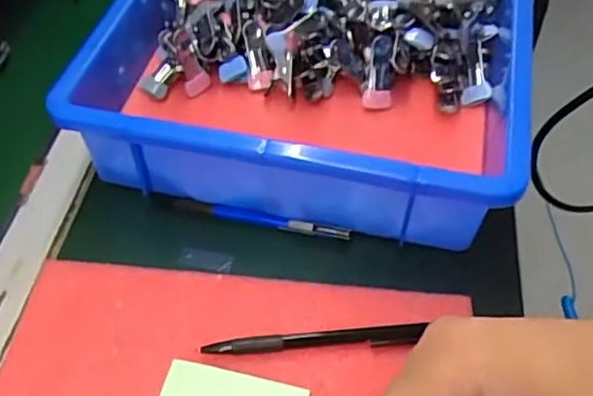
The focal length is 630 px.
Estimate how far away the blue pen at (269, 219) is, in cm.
42.4
